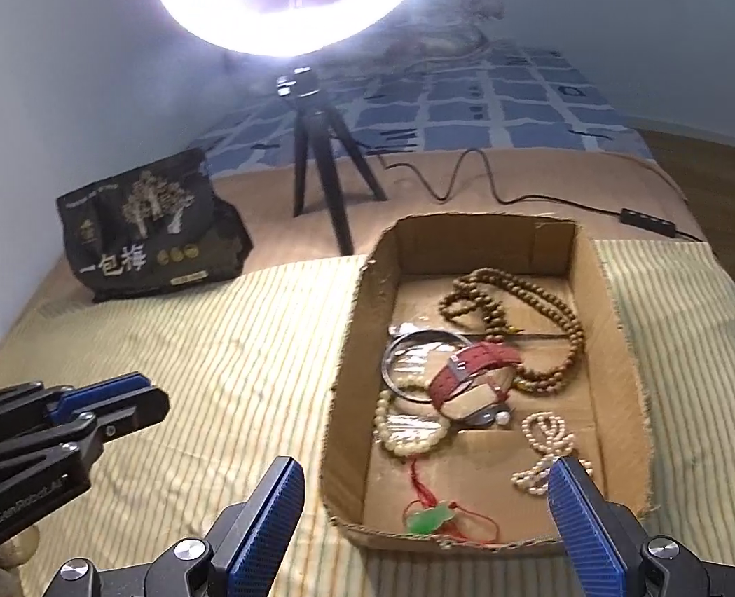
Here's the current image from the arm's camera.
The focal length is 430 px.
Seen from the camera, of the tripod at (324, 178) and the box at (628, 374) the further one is the tripod.
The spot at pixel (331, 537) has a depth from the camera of 9 inches.
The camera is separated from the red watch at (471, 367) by 10 inches.
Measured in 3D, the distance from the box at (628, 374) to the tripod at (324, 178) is 14 inches.
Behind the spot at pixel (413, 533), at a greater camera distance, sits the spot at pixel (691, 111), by 42 inches.
